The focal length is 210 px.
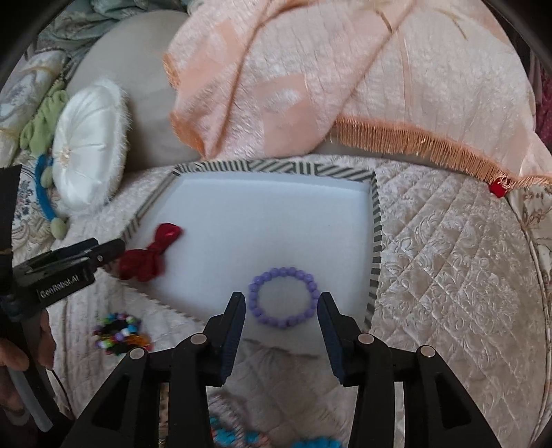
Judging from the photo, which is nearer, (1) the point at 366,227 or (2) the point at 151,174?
(1) the point at 366,227

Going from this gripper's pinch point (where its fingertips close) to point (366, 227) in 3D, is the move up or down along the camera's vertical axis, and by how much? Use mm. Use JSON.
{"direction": "up", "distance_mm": 56}

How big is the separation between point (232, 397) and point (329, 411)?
8.5 centimetres

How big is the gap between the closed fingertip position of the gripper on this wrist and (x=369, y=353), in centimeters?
7.2

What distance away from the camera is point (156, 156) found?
475 mm

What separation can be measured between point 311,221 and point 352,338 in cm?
19.1

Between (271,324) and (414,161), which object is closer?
(271,324)

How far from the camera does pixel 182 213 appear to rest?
0.306 m

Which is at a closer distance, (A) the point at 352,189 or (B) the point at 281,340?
(B) the point at 281,340

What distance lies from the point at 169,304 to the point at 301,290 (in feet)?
0.490

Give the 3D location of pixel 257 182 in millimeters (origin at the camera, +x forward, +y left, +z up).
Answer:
(317, 31, 96)

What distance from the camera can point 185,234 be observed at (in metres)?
0.276

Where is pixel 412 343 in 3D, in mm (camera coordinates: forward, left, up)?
(153, -125, -92)

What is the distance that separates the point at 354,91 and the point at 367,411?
0.345 m

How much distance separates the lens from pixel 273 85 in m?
0.272

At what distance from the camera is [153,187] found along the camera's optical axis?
1.308 feet

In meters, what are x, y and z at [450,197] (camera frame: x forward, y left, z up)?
(0.247, -0.272, 0.073)

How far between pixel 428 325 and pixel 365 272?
0.290 ft

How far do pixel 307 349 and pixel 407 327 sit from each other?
0.097m

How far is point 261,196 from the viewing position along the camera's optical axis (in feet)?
0.969

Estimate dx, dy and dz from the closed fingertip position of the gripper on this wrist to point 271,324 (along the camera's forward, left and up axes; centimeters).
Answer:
(5.8, 0.7, -3.7)

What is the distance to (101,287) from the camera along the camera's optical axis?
25.1 centimetres

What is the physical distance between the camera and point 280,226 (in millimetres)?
257

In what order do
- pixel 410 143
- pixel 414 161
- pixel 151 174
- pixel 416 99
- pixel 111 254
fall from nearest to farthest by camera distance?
pixel 111 254
pixel 416 99
pixel 410 143
pixel 414 161
pixel 151 174

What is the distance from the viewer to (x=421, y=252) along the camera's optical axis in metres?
0.206

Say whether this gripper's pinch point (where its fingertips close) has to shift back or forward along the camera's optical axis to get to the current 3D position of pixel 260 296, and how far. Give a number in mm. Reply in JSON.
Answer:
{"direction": "forward", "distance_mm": 76}

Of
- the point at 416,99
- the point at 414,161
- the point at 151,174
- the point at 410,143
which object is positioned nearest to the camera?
the point at 416,99
